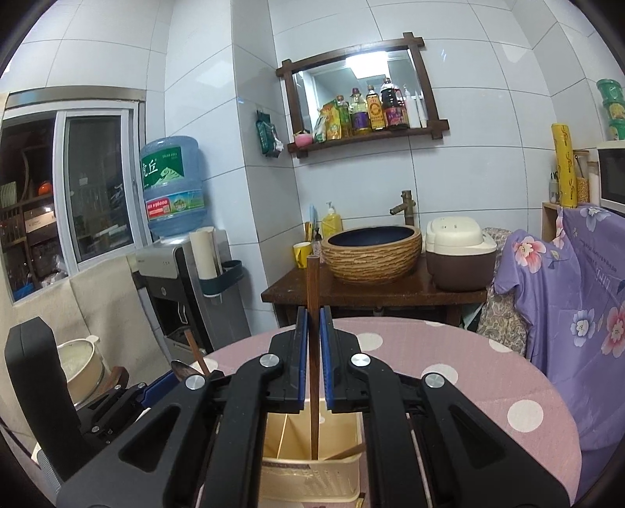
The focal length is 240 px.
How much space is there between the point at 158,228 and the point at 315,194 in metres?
0.751

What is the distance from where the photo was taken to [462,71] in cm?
71.9

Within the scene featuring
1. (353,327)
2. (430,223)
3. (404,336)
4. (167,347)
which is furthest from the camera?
(167,347)

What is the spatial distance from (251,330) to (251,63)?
1.269m

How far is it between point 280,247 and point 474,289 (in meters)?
0.779

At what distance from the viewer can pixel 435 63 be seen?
0.759 m

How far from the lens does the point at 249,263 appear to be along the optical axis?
37.45 inches

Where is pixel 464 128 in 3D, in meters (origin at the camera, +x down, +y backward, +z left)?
(-0.560, -0.822, -0.684)

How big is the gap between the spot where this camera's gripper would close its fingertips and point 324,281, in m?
0.780

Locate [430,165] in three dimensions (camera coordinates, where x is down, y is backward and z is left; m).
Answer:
(-0.389, -0.940, -0.528)

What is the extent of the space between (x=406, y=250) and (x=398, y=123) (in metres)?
0.531

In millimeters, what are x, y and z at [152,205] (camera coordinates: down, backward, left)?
(-176, -739, 601)

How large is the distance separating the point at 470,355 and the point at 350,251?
1.550ft

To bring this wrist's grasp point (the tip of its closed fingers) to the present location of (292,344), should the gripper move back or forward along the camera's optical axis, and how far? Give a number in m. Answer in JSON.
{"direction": "back", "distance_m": 0.040}

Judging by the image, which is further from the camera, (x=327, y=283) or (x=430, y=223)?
(x=327, y=283)

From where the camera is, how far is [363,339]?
20.22 inches

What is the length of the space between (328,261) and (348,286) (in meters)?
0.110

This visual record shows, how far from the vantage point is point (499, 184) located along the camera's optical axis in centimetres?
82.8

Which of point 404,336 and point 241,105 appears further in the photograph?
point 241,105

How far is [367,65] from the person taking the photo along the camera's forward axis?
0.888 m

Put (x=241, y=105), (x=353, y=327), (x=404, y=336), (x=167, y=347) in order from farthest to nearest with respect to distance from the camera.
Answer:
(x=167, y=347) > (x=241, y=105) > (x=353, y=327) > (x=404, y=336)

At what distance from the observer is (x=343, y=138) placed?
964 mm

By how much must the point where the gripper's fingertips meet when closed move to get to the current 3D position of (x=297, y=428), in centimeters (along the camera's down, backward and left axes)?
(14.5, -7.1, 1.7)

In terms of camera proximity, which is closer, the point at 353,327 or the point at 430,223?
the point at 353,327

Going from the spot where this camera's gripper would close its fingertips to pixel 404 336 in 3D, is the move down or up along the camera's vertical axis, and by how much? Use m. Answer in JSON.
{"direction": "down", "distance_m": 0.152}

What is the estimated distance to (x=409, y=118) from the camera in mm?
838

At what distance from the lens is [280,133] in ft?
3.501
